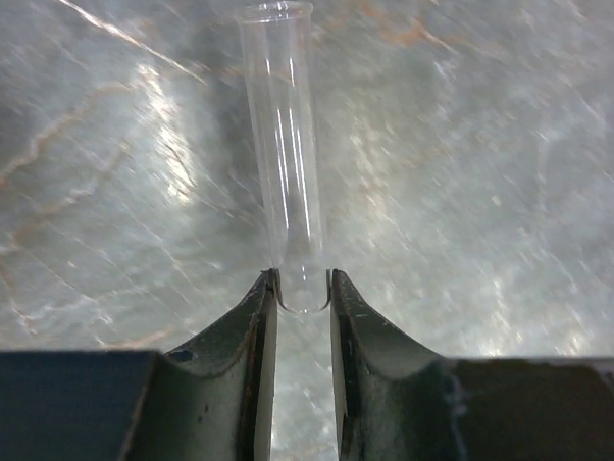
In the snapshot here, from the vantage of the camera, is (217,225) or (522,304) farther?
(522,304)

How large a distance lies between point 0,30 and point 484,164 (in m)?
0.190

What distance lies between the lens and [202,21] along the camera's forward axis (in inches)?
5.43

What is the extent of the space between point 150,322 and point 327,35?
148 millimetres

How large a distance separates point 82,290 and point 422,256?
0.520ft

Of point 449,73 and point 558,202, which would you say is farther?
point 558,202

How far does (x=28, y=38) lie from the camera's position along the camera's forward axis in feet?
0.435

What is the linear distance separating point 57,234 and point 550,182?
0.221 m

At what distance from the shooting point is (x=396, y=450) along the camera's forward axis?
2.24 inches

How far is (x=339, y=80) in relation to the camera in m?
0.153

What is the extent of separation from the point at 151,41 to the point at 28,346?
0.150m

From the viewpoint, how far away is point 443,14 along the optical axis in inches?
5.84

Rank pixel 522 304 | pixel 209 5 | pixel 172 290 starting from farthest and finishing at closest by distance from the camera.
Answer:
pixel 522 304, pixel 172 290, pixel 209 5

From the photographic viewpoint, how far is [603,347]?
0.249 meters

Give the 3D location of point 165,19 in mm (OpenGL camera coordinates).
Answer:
(-48, 72, -136)

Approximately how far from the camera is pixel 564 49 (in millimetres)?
161

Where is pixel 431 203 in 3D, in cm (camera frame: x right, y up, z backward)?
(5.8, 1.2, -18.4)

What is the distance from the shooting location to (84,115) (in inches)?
5.73

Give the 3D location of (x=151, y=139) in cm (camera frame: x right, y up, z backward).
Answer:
(-6.0, 3.5, -15.3)

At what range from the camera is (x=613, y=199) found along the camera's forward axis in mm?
198

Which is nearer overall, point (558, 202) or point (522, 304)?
point (558, 202)

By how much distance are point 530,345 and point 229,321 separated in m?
0.213

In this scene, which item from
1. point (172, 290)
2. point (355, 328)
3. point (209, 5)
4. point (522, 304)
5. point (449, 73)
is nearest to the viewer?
point (355, 328)
